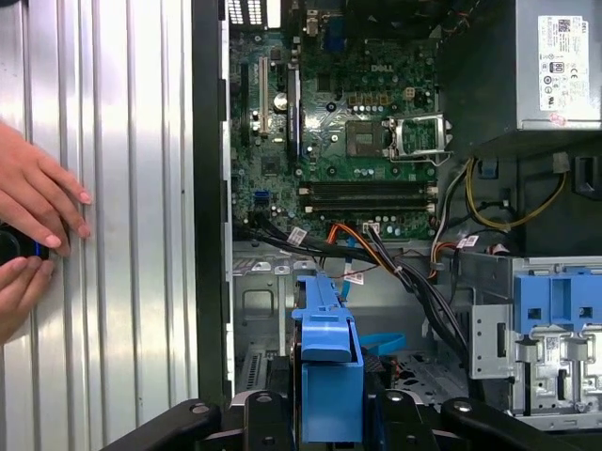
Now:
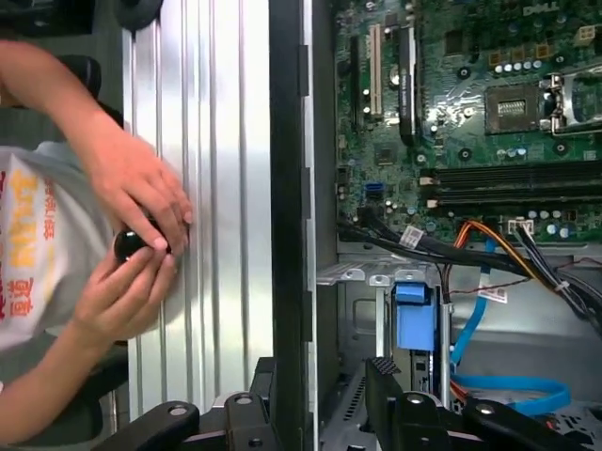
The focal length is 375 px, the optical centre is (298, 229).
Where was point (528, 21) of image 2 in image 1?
[374, 76]
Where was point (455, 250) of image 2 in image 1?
[329, 246]
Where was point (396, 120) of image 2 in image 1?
[280, 139]
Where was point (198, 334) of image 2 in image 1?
[81, 339]
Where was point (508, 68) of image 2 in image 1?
[362, 108]
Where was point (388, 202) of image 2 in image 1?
[273, 207]
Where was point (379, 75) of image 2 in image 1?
[266, 100]
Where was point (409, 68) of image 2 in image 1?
[295, 102]
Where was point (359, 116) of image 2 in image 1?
[249, 133]
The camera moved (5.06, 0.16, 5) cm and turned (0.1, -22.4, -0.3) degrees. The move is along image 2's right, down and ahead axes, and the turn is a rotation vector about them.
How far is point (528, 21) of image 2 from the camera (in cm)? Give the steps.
In image 1: (374, 76)
Lens distortion: small
With the camera's turn undone = (374, 76) rotated by (-0.1, 22.4, 0.3) degrees = (550, 50)
Shift in y = 50 - 21 = 29 px
Pixels from centre = 50 - 229 = -179 px
Depth = (focal length × move down - pixels from centre × move ahead) / shift = (375 × 0.16 - (-179) × 5) / 29 = (60 - (-895)) / 29 = 955 / 29 = 32.9 cm
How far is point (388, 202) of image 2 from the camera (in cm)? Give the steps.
In image 1: (273, 207)
Lens distortion: small
With the camera's turn undone = (273, 207) rotated by (-0.1, 22.4, 0.3) degrees = (424, 207)
Shift in x = 424 - 388 = 36 px
Pixels from centre = 424 - 298 = 126 px
Depth = (focal length × move right - pixels from centre × move ahead) / shift = (375 × 5.06 - 126 × 5) / 36 = (1897.5 - 630) / 36 = 1267.5 / 36 = 35.2 cm
